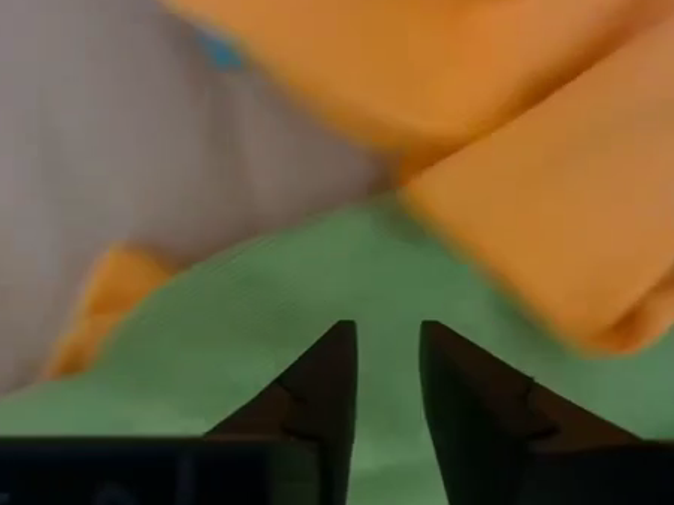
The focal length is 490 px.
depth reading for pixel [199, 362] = 6.1 inches
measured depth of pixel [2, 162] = 6.9 inches
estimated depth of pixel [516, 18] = 5.9 inches
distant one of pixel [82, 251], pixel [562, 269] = Pixel [82, 251]
